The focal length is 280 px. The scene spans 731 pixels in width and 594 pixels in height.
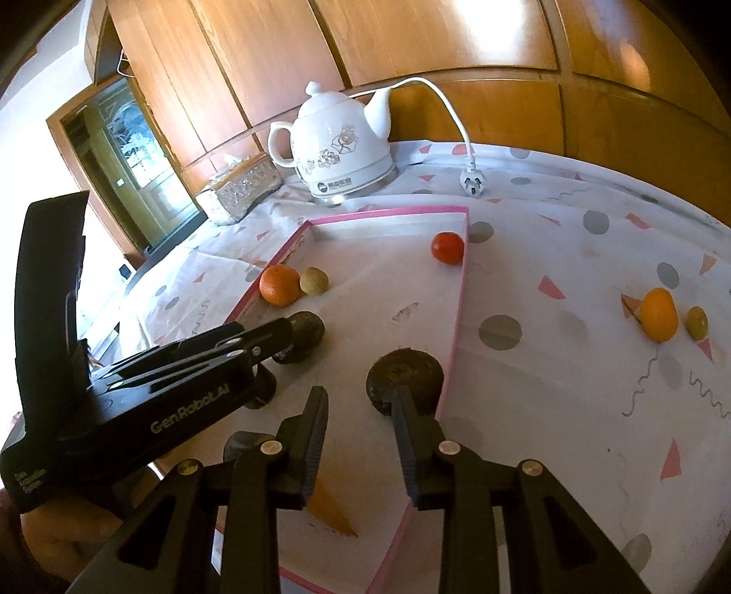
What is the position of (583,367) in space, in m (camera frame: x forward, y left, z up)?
(0.136, -0.144, -0.031)

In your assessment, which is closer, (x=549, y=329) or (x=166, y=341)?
(x=549, y=329)

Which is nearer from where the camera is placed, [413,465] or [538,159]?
[413,465]

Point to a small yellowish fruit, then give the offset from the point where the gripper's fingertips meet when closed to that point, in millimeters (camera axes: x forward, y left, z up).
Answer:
(313, 280), offset (109, 40, 69)

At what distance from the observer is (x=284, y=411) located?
0.595ft

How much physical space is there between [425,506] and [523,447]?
0.092m

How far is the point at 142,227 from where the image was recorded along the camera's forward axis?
9.217ft

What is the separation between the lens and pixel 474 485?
6.1cm

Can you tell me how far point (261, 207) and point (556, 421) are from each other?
1.882ft

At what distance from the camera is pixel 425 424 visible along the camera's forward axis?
9.2cm

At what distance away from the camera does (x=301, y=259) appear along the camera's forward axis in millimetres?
303

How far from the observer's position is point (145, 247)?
2.895m

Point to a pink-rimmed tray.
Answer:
[452, 319]

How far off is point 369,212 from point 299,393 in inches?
7.55

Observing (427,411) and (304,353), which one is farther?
(304,353)

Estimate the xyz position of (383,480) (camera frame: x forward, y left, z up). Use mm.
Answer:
(133, -13, -87)

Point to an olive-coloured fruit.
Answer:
(697, 322)

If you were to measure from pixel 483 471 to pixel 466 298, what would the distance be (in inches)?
6.04

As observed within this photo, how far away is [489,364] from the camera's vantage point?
160 millimetres

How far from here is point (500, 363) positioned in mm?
159

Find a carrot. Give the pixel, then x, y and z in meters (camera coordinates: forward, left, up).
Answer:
(329, 505), at (0.127, 0.016, -0.101)

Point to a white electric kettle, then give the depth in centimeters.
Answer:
(341, 146), 33.0 centimeters

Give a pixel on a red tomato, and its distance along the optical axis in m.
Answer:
(447,247), 0.210 m
